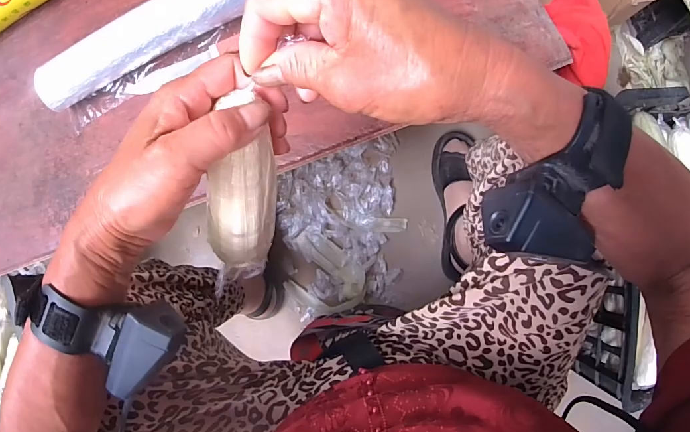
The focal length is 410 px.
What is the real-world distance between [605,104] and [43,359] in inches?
13.03

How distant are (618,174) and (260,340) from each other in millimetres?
624

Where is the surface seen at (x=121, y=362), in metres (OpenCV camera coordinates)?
(-0.129, 0.092, 0.206)

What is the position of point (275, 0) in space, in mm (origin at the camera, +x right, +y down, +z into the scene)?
(-27, -90, 152)

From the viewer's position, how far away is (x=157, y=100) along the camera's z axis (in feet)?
0.614

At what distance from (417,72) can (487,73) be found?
0.030 m

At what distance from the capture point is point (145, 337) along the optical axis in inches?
7.98

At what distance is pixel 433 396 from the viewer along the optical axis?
0.282 meters

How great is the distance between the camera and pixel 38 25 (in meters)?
0.409

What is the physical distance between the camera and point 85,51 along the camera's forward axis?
349 millimetres

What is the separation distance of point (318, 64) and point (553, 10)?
52.2 cm

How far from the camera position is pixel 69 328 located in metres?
0.184

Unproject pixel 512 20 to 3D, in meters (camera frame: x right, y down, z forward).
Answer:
(0.204, -0.216, 0.407)

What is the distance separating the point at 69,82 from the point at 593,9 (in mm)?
673

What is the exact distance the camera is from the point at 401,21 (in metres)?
0.142

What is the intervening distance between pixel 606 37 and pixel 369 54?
48.2cm

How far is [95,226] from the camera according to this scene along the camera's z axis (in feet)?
0.597

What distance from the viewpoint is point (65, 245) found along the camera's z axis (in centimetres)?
18.2
